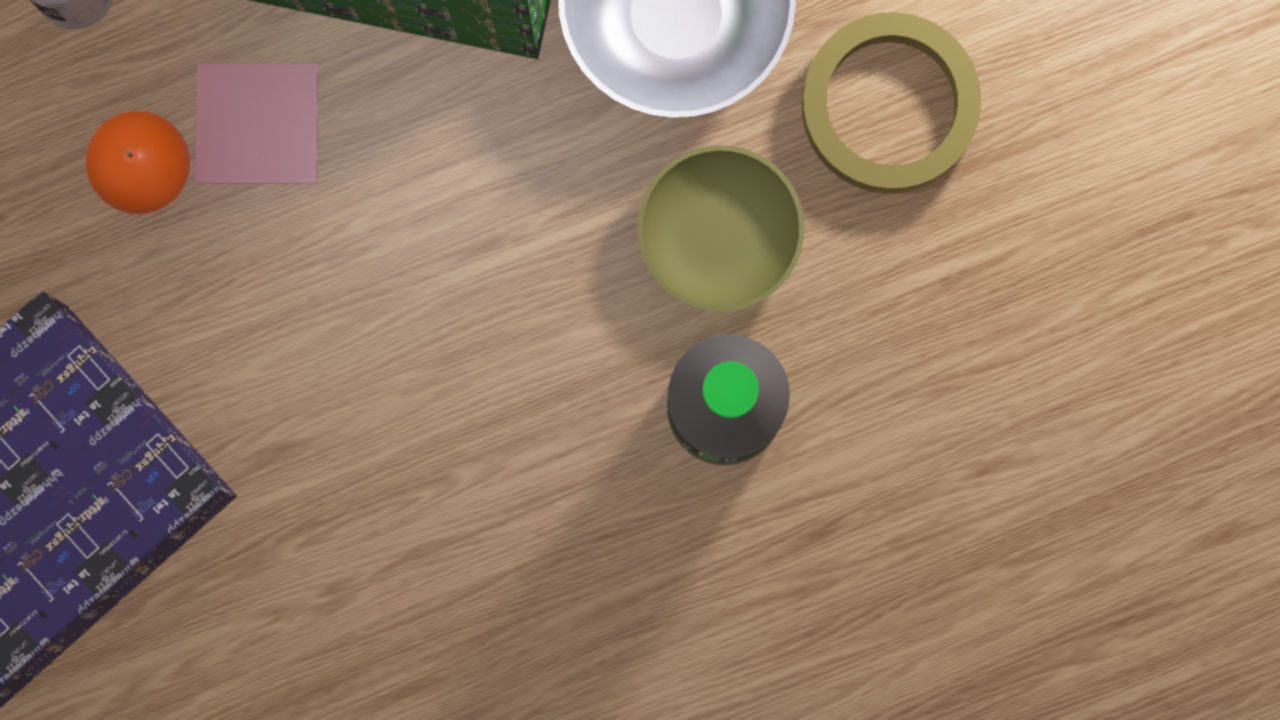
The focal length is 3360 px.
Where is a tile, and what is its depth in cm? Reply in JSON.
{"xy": [256, 123], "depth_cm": 196.0}
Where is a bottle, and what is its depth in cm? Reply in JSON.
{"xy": [727, 399], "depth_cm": 181.1}
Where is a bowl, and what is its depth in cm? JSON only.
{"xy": [720, 228], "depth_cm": 195.2}
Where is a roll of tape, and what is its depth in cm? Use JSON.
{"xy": [918, 39], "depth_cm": 194.2}
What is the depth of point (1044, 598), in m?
1.938
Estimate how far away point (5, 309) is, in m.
1.953
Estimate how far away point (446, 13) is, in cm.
187.5
